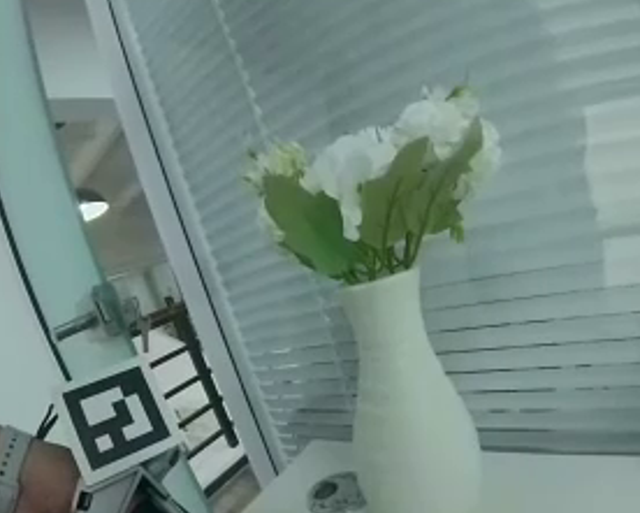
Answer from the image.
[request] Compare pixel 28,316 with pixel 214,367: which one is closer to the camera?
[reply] pixel 214,367
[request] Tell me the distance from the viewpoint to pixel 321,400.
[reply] ~17.1 inches
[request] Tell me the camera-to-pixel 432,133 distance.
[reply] ~7.4 inches
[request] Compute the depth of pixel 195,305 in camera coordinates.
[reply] ~19.6 inches
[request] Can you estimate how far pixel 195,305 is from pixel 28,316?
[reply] ~39.5 inches
